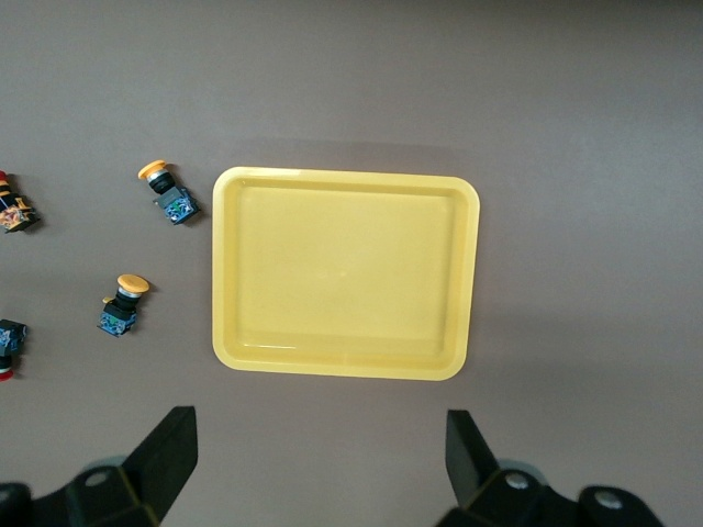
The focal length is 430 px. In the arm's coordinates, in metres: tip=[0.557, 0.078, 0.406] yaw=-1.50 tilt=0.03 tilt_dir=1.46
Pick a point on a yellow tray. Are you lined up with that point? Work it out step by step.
Yellow tray: at (345, 273)
Spot straight below the gripper: (352, 276)
Offset right in the picture ≈ -0.009 m
Offset up in the picture ≈ 0.003 m
Picture right, in the arm's axes = (cos(yaw), sin(yaw)) = (cos(-1.50), sin(-1.50)) = (0.071, -0.997)
Picture up, in the arm's axes = (-sin(yaw), cos(yaw)) = (0.997, 0.071)
Move = offset right × picture right + offset up × picture up = -0.009 × (0.071, -0.997) + 0.003 × (0.997, 0.071) = (0.002, 0.009) m
Goal = tip + move = (0.557, 0.078) + (0.002, 0.009) = (0.559, 0.087) m
Length of the move = √(0.002² + 0.009²) = 0.009 m
Lined up (within 0.02 m)? 0.009 < 0.02, so yes
